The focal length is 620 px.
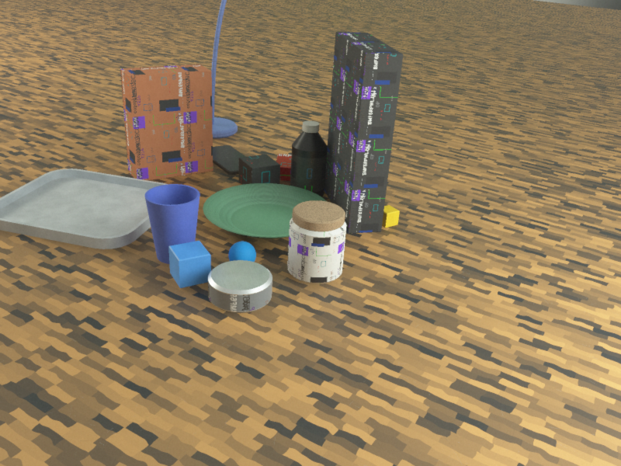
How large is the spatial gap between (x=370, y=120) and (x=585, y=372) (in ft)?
1.505

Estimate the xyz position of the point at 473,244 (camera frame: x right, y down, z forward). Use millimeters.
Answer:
(269, 19, 1013)

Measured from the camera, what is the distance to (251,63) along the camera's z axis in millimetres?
2152

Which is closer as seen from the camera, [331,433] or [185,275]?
[331,433]

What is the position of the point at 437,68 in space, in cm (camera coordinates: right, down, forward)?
(46.5, -60.1, 225.7)

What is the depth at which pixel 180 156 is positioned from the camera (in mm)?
1182

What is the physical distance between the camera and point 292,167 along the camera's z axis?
1.125 m

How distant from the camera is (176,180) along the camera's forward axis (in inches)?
46.39

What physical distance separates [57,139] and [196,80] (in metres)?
0.407

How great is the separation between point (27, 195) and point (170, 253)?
15.01 inches

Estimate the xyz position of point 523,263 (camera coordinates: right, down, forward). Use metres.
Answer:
(0.333, 0.048, 0.964)

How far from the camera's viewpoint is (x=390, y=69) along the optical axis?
907 millimetres

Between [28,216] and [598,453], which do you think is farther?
[28,216]

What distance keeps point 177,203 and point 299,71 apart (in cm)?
128.2

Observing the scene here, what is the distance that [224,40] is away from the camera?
2503mm

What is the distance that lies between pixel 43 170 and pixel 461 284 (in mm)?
811

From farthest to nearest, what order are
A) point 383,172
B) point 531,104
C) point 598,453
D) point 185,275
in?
point 531,104 → point 383,172 → point 185,275 → point 598,453

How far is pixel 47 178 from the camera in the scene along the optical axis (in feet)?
3.690

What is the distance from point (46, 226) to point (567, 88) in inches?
69.59

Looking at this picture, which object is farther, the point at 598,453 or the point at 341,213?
the point at 341,213

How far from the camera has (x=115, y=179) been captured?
3.724 feet

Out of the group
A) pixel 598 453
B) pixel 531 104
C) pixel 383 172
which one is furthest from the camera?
pixel 531 104

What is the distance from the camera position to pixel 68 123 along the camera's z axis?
56.81 inches
